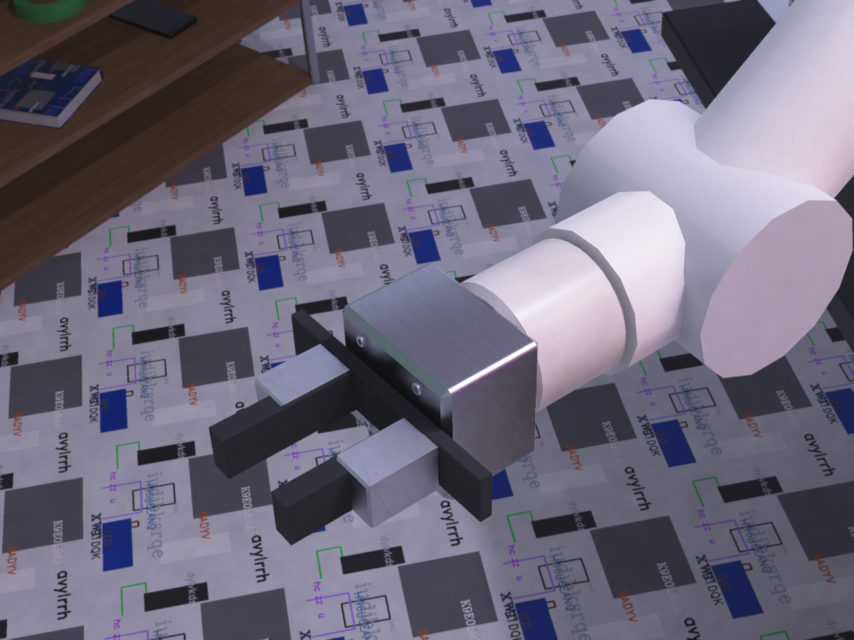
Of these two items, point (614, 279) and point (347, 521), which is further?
point (347, 521)

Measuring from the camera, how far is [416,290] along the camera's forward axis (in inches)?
21.27

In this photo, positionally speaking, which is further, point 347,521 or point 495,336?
point 347,521

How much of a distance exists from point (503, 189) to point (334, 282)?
0.332 metres

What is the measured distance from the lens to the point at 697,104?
7.850 ft

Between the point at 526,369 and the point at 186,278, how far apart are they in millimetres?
1666

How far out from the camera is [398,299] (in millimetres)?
537

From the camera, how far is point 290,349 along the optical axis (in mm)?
2004

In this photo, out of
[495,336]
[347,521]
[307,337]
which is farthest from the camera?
[347,521]

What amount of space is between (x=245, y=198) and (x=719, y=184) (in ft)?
5.778

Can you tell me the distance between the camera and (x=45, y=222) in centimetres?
223.5

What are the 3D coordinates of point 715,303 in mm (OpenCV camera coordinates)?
(113, -7, 557)

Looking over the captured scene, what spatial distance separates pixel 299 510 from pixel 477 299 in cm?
10.8

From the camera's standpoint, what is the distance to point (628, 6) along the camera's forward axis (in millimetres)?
2644

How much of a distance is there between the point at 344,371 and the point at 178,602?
122.7cm

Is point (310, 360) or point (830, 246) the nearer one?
point (310, 360)

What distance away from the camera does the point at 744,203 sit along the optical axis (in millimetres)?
557

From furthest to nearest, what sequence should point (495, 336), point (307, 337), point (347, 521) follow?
point (347, 521)
point (307, 337)
point (495, 336)

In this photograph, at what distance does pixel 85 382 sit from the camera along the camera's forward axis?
1.980 metres

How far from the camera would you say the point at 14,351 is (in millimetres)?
2036

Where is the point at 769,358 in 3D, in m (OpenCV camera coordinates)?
(0.146, 0.017, 0.605)

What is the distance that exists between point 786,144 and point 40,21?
1678 mm

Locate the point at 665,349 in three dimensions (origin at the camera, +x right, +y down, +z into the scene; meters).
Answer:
(0.329, 0.041, 1.957)
